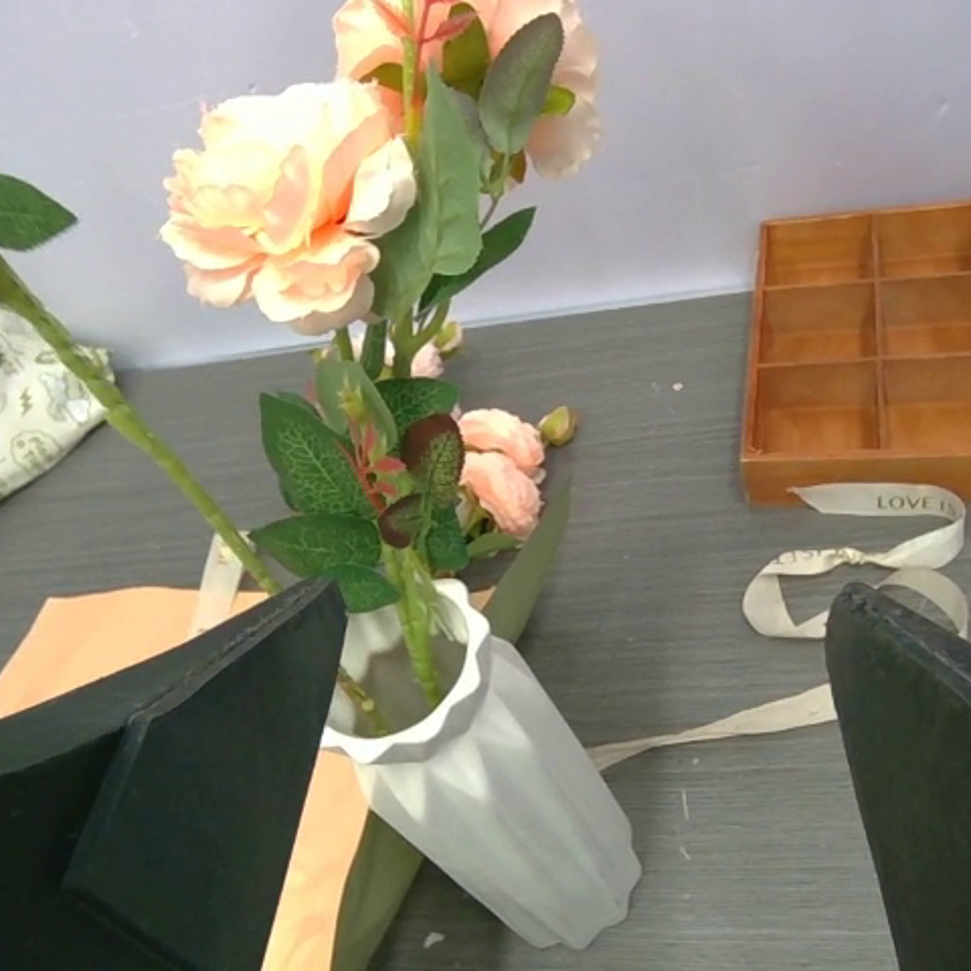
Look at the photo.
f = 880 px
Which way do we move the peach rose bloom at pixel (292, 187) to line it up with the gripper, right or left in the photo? Right.
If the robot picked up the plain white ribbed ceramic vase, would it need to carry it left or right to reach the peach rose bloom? Left.
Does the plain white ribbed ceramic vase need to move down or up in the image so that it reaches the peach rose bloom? Up.
